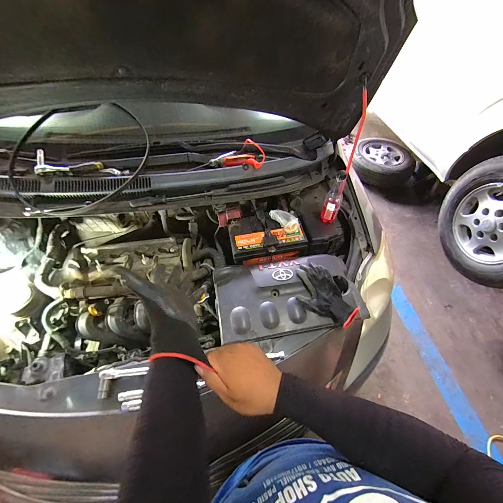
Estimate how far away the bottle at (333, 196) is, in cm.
85.5
